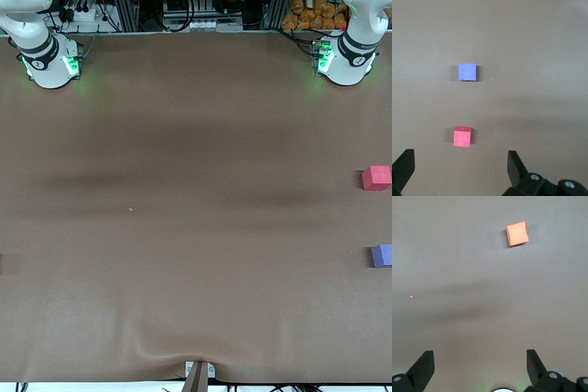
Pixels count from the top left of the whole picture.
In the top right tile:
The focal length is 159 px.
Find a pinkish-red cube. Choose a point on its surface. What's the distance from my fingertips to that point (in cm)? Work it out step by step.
Where the fingertips would meet: at (461, 159), depth ≈ 16.4 cm
Pinkish-red cube: at (462, 136), depth ≈ 58.0 cm
Ahead = object depth − fingertip depth = 58.0 − 16.4 = 41.6 cm
Right of the fingertips ≈ -2.3 cm
Down from the fingertips ≈ 7.1 cm
Distance = √(ahead² + right² + down²) = √(41.6² + (-2.3)² + 7.1²) = 42.3 cm
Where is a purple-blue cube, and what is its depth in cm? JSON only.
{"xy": [467, 72], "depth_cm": 55.2}
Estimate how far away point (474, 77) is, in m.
0.553
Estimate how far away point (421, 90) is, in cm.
62.4
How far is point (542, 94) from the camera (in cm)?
60.8
